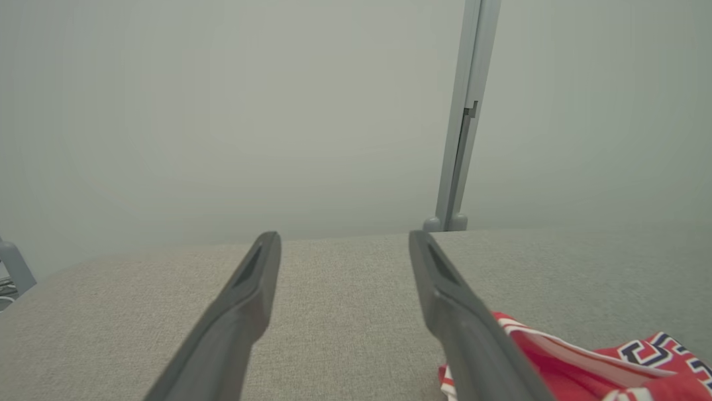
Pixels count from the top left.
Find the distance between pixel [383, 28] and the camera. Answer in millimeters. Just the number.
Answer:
606
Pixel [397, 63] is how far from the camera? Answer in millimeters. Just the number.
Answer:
633
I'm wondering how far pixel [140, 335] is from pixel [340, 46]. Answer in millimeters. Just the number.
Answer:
550
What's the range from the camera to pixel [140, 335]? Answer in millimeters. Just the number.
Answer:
281
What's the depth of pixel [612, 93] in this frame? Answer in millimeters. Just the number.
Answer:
712
